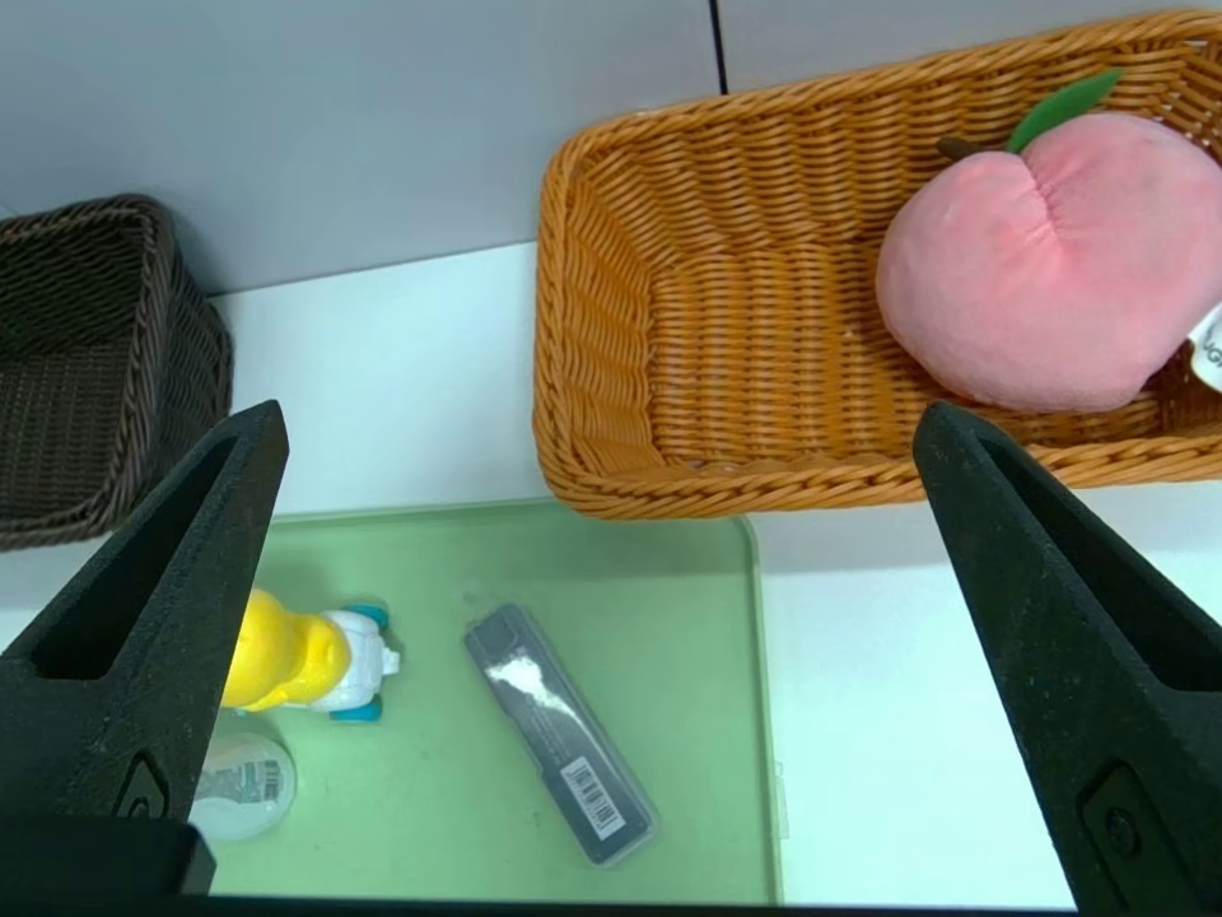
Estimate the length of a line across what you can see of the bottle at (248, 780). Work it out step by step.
True size ≈ 5.7 cm
Edges: (232, 841), (260, 737)
Apparent size = √((260 - 232)² + (841 - 737)²) = 108 px
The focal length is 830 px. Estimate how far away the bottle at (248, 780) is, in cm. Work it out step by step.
Depth = focal length × true size / apparent size = 830 × 5.7 / 108 = 43.8 cm
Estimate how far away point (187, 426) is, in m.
0.46
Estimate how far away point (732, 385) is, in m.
0.41
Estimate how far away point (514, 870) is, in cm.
37.8
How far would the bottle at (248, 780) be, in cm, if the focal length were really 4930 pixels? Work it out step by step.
Depth = focal length × true size / apparent size = 4930 × 5.7 / 108 = 260.2 cm
